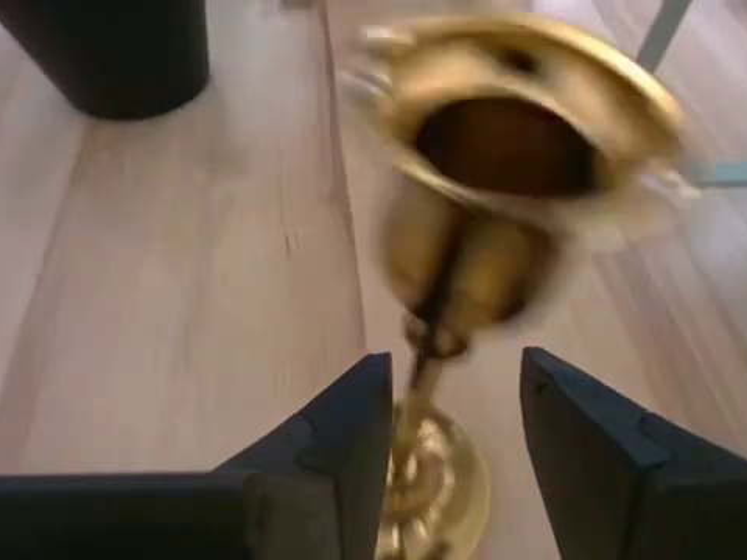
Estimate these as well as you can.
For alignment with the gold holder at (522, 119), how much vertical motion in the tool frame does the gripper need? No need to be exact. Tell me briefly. Approximately 5 centimetres up.
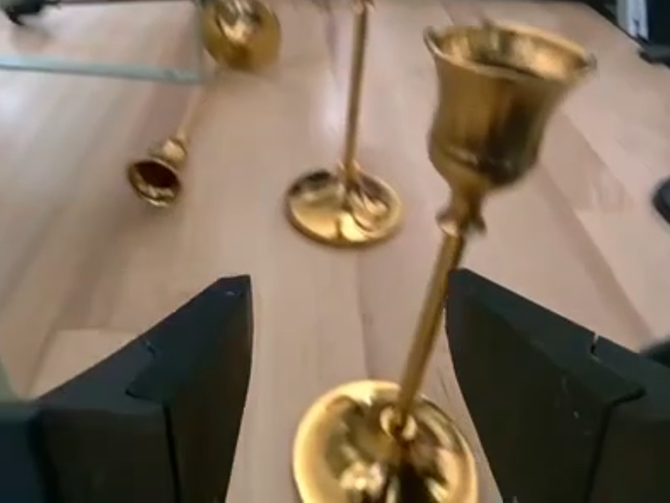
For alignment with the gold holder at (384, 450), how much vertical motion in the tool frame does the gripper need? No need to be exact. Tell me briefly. Approximately 10 centimetres down.
